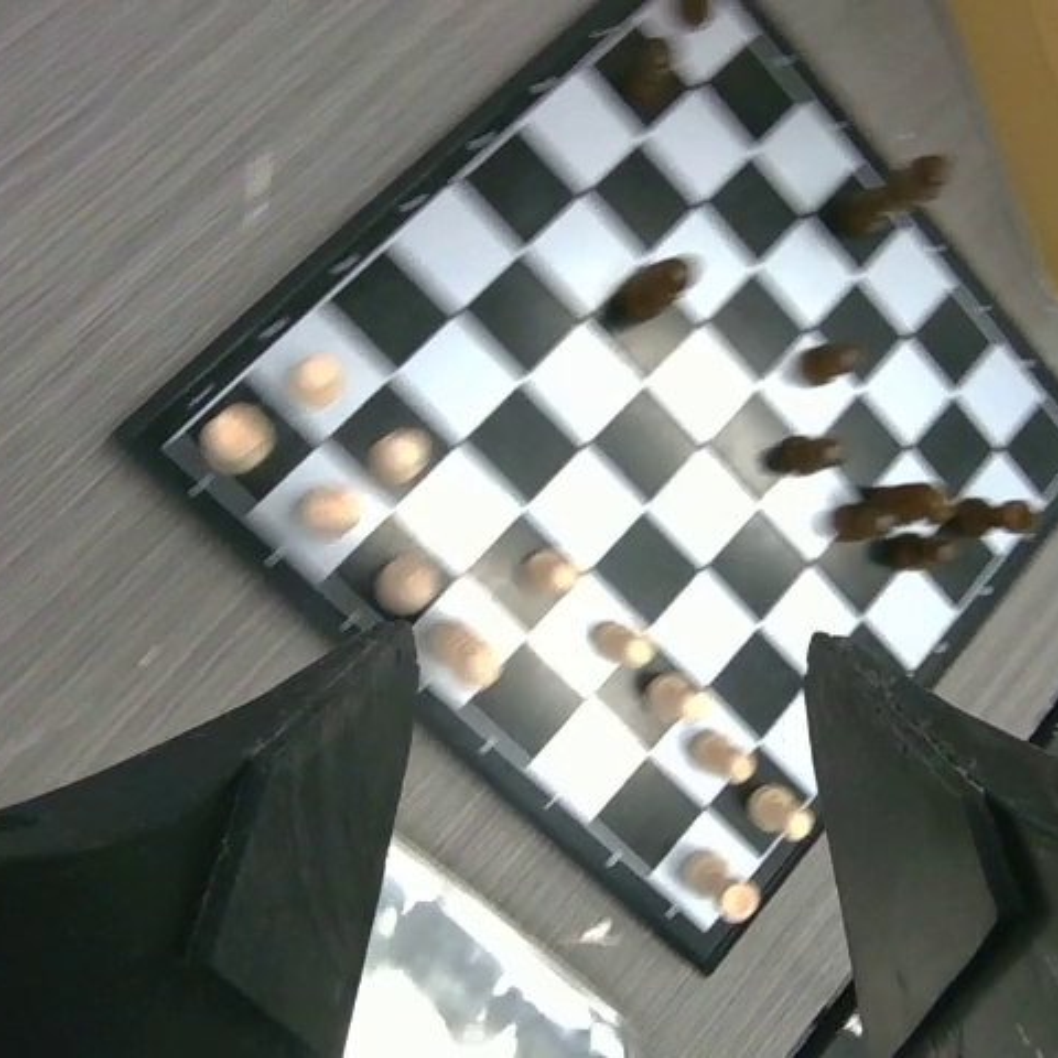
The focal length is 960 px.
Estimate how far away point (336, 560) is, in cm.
31.3
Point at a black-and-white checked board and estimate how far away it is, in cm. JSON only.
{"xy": [607, 428], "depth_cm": 34.3}
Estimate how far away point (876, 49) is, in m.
0.40
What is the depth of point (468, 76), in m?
0.34
